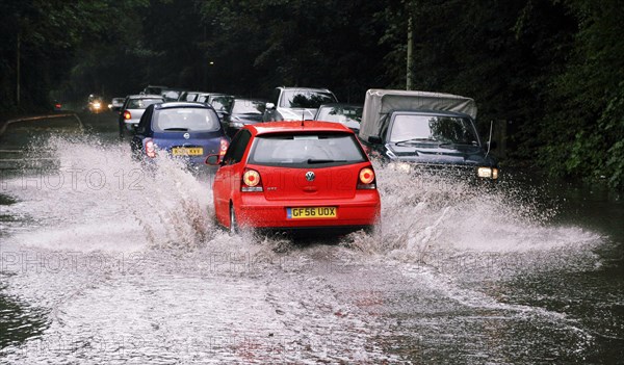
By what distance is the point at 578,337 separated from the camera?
700cm

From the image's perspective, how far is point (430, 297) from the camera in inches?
330

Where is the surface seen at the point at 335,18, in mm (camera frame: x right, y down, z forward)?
(986, -6925, 40562)

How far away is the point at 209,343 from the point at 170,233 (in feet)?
16.4

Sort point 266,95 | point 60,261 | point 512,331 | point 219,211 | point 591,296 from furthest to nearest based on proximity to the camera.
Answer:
point 266,95, point 219,211, point 60,261, point 591,296, point 512,331

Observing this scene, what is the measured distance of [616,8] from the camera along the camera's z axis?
1805cm

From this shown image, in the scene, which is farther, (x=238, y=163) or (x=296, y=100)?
(x=296, y=100)

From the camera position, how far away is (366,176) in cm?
1104

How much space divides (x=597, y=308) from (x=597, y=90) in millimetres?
12659

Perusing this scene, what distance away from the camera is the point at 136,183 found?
18.0 m

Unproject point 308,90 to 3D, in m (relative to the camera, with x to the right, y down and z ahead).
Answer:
(-0.11, -2.83, 29.73)

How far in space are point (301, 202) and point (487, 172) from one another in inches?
198

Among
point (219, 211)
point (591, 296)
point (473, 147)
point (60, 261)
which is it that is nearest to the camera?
point (591, 296)

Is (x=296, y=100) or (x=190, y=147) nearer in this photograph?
(x=190, y=147)

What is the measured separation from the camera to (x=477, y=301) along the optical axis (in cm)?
826

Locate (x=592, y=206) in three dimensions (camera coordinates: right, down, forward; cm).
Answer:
(461, 39, 1584)

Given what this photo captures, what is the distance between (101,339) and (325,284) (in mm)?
2601

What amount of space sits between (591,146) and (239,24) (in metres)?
30.5

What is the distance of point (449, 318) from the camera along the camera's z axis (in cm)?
758

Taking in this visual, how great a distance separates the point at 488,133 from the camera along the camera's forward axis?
2664cm

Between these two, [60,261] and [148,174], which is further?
[148,174]

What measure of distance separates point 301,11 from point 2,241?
103ft

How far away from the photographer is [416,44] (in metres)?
31.4
